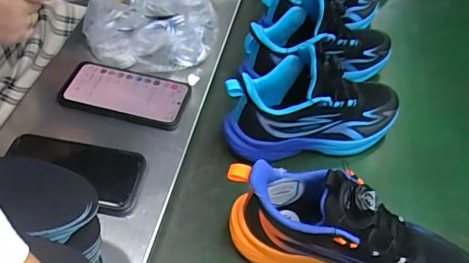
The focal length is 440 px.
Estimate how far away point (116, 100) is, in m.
0.585
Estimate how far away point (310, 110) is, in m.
0.501
